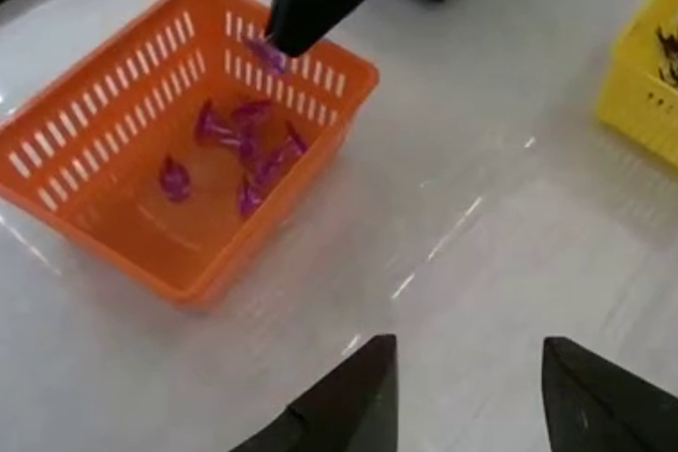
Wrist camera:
Is the orange basket at (110, 165) positioned less than 44 cm from the arm's fingertips? Return a boolean.

true

